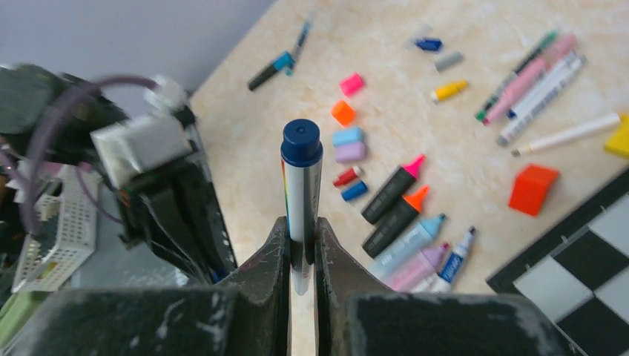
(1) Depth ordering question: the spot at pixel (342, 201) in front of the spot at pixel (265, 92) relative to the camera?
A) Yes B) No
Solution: A
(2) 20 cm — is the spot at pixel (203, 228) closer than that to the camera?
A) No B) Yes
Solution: A
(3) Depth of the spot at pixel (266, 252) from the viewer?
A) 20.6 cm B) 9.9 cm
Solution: B
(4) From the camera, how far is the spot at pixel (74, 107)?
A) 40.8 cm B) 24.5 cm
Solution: B
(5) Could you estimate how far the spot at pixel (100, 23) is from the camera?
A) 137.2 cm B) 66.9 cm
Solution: B
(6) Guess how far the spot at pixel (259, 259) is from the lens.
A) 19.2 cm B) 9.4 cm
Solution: B
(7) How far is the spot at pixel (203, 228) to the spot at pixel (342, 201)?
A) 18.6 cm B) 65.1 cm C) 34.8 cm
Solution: A
